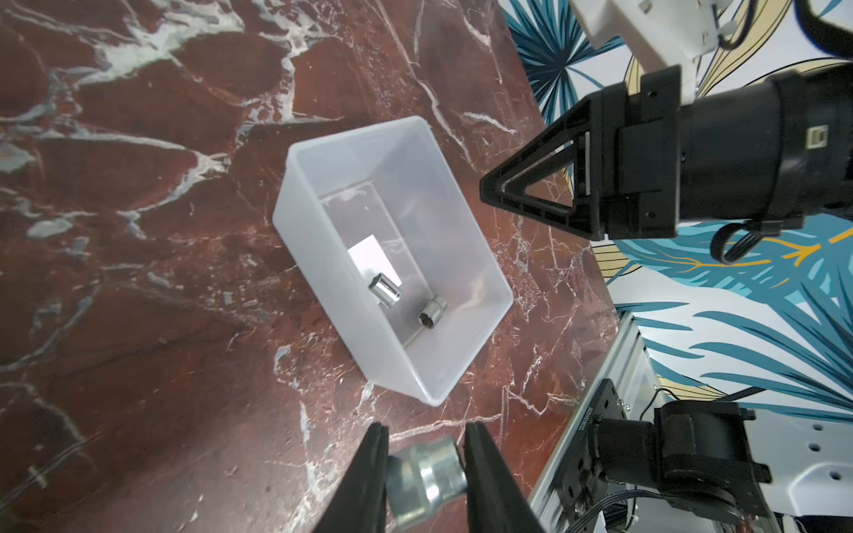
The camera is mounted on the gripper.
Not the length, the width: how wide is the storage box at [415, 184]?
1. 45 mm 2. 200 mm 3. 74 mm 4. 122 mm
4. 122 mm
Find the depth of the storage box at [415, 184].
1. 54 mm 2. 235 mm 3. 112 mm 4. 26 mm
2. 235 mm
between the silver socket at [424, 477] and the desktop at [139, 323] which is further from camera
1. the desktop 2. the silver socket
1. the desktop
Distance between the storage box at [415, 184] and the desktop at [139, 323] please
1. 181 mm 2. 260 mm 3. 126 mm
1. 181 mm
